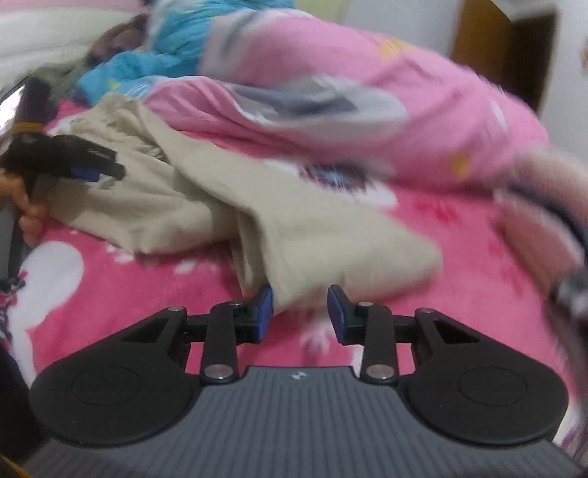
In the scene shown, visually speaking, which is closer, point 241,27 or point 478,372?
point 478,372

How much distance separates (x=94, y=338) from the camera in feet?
0.46

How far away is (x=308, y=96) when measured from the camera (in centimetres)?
42.1

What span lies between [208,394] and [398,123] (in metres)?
0.51

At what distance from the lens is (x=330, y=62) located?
42.2 centimetres

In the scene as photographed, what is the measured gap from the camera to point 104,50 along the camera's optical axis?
0.75m

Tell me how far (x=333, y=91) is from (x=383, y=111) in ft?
0.32

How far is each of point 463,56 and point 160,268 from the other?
10.159 ft

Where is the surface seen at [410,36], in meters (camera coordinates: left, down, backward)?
(-1.079, -1.984, -1.965)

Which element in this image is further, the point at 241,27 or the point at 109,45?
the point at 109,45

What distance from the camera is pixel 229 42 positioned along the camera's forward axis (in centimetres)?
42.9

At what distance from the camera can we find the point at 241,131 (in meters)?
0.47

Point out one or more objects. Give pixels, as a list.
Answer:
- trouser leg (330, 235)

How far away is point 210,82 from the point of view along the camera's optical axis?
0.48m

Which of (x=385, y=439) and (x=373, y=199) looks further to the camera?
(x=373, y=199)

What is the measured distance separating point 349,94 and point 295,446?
0.49 metres

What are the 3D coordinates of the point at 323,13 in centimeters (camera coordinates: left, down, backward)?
(-20.5, -192.3, -173.1)

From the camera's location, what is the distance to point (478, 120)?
533 millimetres
